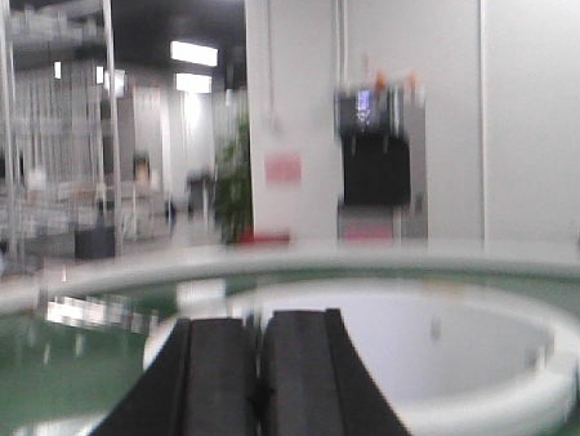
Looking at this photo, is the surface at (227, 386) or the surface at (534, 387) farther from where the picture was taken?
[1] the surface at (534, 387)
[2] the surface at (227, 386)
[1] the surface at (534, 387)
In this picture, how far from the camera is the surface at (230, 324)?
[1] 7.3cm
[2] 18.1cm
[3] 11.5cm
[3] 11.5cm
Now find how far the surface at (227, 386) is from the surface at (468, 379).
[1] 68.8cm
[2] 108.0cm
[2] 108.0cm
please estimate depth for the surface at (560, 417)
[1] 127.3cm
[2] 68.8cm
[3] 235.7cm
[2] 68.8cm
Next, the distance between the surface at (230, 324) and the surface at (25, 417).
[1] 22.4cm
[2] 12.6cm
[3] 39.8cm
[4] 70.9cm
[4] 70.9cm
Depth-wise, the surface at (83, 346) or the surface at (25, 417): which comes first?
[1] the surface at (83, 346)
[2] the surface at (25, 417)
[2] the surface at (25, 417)
